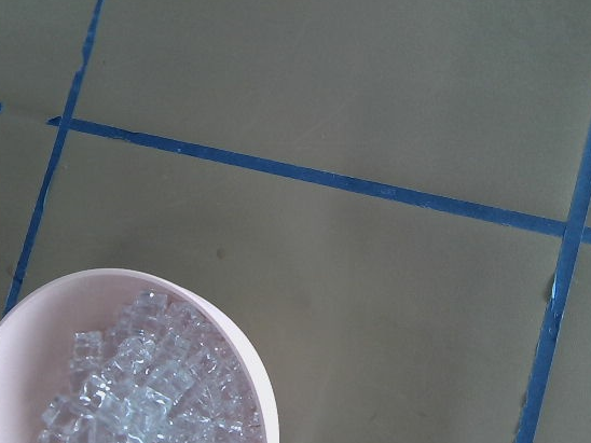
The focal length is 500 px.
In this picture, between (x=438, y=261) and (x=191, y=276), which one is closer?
(x=438, y=261)

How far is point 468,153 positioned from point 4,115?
1.308 feet

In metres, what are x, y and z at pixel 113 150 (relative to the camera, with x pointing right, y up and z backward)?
(-0.150, 0.059, -0.418)

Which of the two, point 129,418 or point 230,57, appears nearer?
point 129,418

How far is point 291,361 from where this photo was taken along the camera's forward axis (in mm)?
354

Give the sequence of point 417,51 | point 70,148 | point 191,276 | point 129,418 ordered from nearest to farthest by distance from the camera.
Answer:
point 129,418, point 417,51, point 191,276, point 70,148

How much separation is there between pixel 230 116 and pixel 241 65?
0.042 metres

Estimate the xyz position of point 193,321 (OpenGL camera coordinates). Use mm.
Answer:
(-67, -66, -332)

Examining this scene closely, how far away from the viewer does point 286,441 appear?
347mm

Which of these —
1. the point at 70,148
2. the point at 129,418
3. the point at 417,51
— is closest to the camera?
the point at 129,418

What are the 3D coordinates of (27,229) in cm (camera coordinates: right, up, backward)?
(-22.8, -0.6, -43.2)

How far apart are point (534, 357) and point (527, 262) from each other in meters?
0.060

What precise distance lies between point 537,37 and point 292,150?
0.608 feet

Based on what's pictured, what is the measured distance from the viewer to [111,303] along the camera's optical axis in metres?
0.340

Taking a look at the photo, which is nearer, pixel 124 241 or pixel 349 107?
pixel 349 107

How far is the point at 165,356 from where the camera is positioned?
1.088 feet

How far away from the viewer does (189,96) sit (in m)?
0.404

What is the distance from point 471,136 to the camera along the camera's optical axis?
0.337 metres

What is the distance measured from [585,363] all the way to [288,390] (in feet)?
0.634

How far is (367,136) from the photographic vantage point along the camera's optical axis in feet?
1.176

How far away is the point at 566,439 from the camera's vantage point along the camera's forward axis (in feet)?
0.981

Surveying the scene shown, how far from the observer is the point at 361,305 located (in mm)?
345

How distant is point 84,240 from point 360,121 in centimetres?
24.3
